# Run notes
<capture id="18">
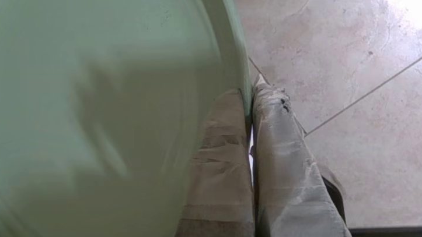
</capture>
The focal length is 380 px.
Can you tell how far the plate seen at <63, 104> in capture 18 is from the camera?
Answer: 19.9 cm
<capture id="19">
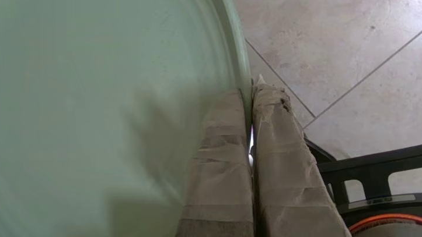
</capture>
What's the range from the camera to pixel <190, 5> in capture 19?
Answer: 16.2 cm
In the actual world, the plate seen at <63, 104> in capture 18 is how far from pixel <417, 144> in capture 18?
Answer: 64.5 cm
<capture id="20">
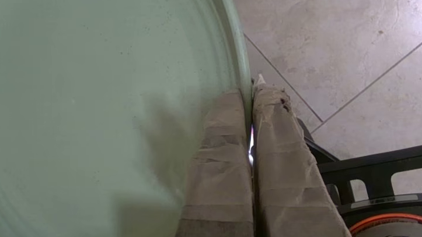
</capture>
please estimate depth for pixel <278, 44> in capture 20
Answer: 69.2 cm
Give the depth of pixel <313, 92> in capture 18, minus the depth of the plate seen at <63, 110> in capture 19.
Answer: 48.1 cm
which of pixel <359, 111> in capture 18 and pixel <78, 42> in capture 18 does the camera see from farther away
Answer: pixel <359, 111> in capture 18
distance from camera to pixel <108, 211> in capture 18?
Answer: 19.6 cm
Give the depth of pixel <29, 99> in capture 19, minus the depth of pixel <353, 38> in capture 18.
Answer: -44.1 cm
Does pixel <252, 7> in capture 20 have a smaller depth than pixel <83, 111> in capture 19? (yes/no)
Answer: no
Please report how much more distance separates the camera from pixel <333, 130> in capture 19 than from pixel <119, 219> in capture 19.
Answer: 48.0 cm
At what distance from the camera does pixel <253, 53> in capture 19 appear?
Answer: 70.6 cm
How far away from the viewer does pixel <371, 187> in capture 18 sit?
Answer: 69.5 cm
